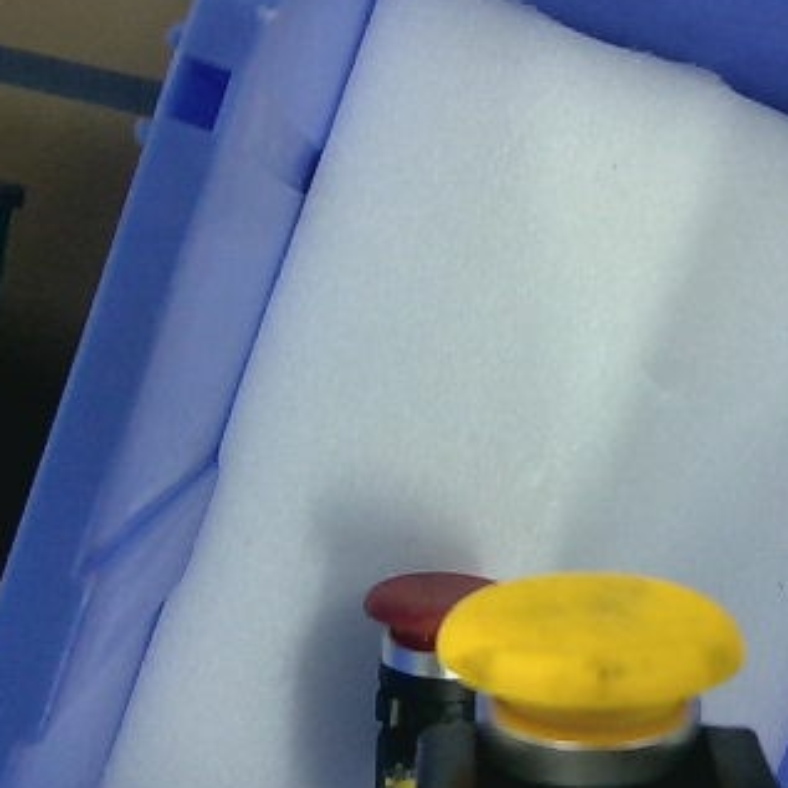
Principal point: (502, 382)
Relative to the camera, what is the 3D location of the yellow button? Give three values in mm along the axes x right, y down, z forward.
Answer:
(11, 35, 149)
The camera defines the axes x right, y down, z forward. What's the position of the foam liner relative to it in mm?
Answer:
(27, -18, 303)
